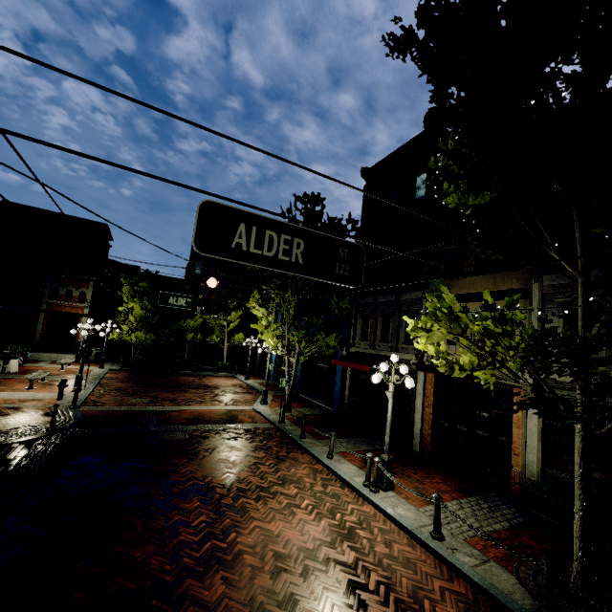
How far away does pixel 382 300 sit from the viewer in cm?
1562

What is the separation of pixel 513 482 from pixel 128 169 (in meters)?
11.9

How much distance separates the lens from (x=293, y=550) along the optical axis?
19.0 ft

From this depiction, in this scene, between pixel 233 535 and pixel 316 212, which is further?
pixel 316 212

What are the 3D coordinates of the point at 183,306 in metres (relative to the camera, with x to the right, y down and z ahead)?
(-4.18, 0.02, 10.40)

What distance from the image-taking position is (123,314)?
23.6 metres

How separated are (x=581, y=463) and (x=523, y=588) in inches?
93.3

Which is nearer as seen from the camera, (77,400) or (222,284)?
(222,284)

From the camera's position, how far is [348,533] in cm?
652

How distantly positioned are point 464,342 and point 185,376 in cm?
2330

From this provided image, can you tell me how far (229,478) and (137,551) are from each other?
10.4 feet

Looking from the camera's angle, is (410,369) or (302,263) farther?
(410,369)

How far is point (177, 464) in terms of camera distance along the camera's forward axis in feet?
29.1

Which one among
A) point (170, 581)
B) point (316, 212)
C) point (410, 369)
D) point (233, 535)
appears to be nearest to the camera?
point (170, 581)

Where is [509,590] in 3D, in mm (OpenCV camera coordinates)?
(3445, 4823, 5188)

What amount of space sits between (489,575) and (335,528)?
9.49 feet

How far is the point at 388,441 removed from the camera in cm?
855

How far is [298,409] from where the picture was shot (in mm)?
16828

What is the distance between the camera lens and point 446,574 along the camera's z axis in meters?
5.61

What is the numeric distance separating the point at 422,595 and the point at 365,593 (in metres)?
0.96

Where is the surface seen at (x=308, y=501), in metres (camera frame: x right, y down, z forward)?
(0.06, 4.86, 7.61)

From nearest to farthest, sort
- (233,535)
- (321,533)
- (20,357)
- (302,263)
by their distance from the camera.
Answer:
(302,263), (233,535), (321,533), (20,357)

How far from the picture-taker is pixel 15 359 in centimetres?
1869
